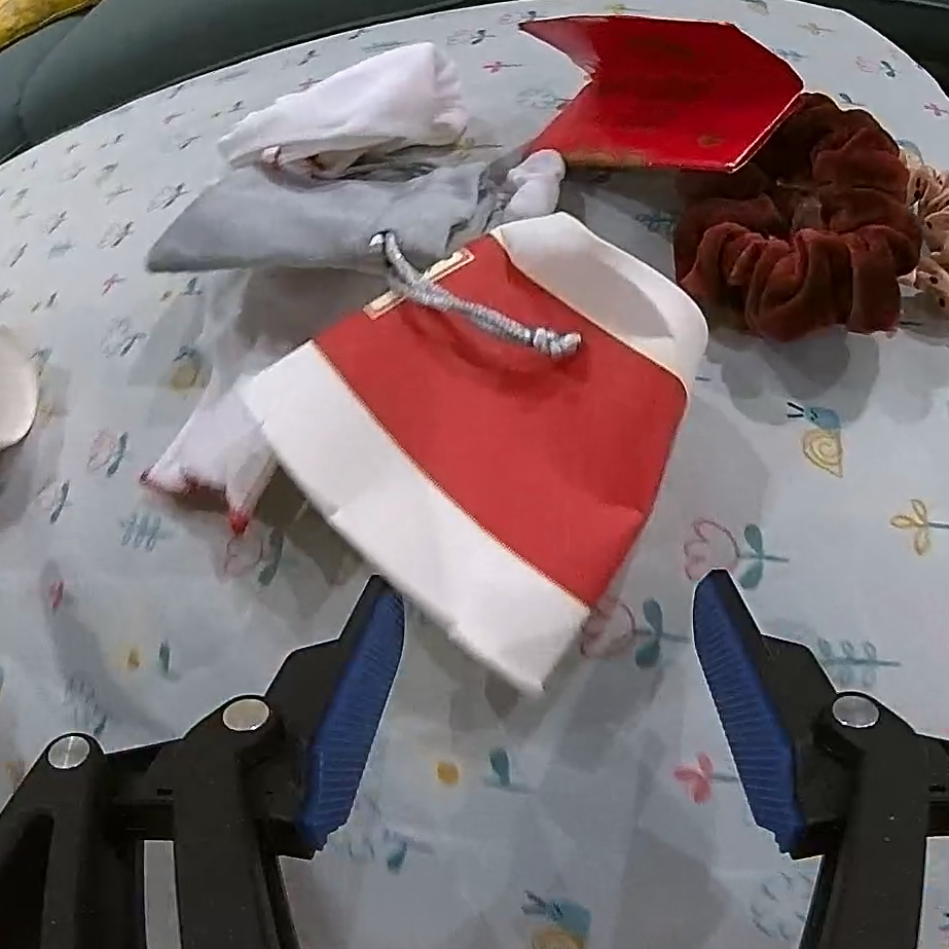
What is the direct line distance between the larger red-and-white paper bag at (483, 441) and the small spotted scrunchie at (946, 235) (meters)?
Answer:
0.152
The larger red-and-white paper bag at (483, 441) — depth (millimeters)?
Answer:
127
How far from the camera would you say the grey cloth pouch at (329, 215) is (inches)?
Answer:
6.4
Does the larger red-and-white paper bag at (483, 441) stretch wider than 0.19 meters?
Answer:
No.
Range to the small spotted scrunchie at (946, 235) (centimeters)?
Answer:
16.1
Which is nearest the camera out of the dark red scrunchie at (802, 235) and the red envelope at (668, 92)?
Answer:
dark red scrunchie
